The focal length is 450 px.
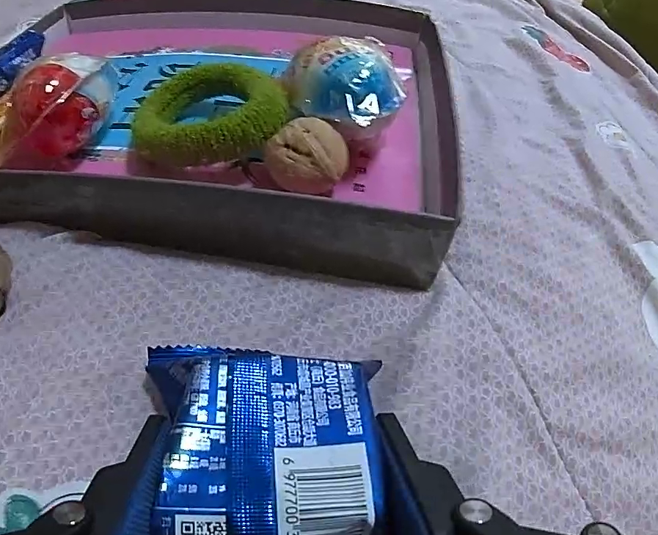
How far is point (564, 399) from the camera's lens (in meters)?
0.133

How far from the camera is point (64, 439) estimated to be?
0.105 meters

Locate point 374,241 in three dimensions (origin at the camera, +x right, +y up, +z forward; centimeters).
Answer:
(1.5, 0.9, 15.3)

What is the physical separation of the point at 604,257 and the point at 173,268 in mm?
187

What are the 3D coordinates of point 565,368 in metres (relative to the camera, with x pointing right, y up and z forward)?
(0.085, -0.033, 0.142)

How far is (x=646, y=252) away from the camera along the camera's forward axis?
0.188 metres

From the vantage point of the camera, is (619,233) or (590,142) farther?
(590,142)

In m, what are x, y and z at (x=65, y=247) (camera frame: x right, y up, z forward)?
(-0.104, 0.010, 0.158)

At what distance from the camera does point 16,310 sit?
5.30 inches

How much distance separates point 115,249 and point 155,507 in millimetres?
110

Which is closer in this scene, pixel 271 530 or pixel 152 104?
pixel 271 530

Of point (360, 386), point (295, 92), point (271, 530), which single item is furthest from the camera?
point (295, 92)

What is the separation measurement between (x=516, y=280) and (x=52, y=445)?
0.171m

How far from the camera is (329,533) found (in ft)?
0.270

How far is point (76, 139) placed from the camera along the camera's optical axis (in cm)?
18.2

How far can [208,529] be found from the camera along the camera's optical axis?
0.079 m

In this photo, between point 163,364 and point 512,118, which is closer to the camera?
point 163,364

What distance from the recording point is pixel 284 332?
0.144 meters

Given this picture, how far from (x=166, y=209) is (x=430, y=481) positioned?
124mm

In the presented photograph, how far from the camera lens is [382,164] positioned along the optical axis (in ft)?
0.673

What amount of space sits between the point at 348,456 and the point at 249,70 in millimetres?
179

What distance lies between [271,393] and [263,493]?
0.085 feet

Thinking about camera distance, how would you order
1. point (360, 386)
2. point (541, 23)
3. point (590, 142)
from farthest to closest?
point (541, 23) → point (590, 142) → point (360, 386)
